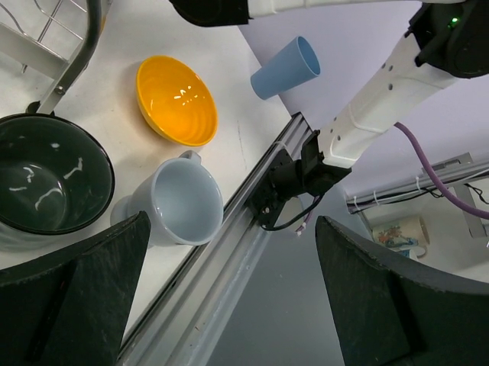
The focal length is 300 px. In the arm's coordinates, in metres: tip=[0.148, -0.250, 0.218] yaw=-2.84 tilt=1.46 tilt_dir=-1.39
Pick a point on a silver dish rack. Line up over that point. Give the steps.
Silver dish rack: pixel (31, 51)
Going straight down, the gripper lands at: (69, 277)
Error right in the image ≈ -0.102 m
Error up in the image ≈ 0.168 m
Image right, in the arm's axes = (cos(yaw), sin(yaw)) = (cos(-2.84), sin(-2.84)) = (-0.955, -0.297)
Image up, in the arm's axes = (-sin(yaw), cos(yaw)) = (0.297, -0.955)
Move = error right × image right + error up × image up = -0.102 × (-0.955, -0.297) + 0.168 × (0.297, -0.955) = (0.147, -0.130) m
Target = tip + move = (0.148, -0.250) + (0.147, -0.130) = (0.295, -0.380) m
Length of the move = √(0.147² + (-0.130)²) = 0.196 m
Lined up to begin with (within 0.02 m)? 0.196 ≥ 0.02, so no
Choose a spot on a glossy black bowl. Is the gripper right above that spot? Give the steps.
Glossy black bowl: pixel (56, 171)
Going straight down, the gripper lands at: (69, 277)
Error right in the image ≈ -0.044 m
Error up in the image ≈ 0.084 m
Image right, in the arm's axes = (cos(yaw), sin(yaw)) = (cos(-2.84), sin(-2.84)) = (-0.955, -0.297)
Image up, in the arm's axes = (-sin(yaw), cos(yaw)) = (0.297, -0.955)
Move = error right × image right + error up × image up = -0.044 × (-0.955, -0.297) + 0.084 × (0.297, -0.955) = (0.067, -0.067) m
Target = tip + move = (0.148, -0.250) + (0.067, -0.067) = (0.215, -0.317) m
Length of the move = √(0.067² + (-0.067)²) = 0.095 m
Lined up (within 0.02 m)? 0.095 ≥ 0.02, so no
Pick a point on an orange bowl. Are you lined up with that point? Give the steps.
Orange bowl: pixel (176, 101)
Going straight down, the gripper lands at: (69, 277)
Error right in the image ≈ 0.062 m
Error up in the image ≈ 0.252 m
Image right, in the arm's axes = (cos(yaw), sin(yaw)) = (cos(-2.84), sin(-2.84)) = (-0.955, -0.297)
Image up, in the arm's axes = (-sin(yaw), cos(yaw)) = (0.297, -0.955)
Move = error right × image right + error up × image up = 0.062 × (-0.955, -0.297) + 0.252 × (0.297, -0.955) = (0.016, -0.259) m
Target = tip + move = (0.148, -0.250) + (0.016, -0.259) = (0.164, -0.509) m
Length of the move = √(0.016² + (-0.259)²) = 0.259 m
Lined up (within 0.02 m)? 0.259 ≥ 0.02, so no
